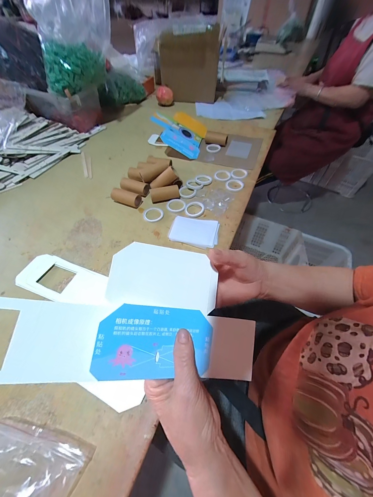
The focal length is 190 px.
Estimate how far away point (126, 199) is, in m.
0.470
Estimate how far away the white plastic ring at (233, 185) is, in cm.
51.6
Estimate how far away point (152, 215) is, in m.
0.466
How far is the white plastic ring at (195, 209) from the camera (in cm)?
47.1
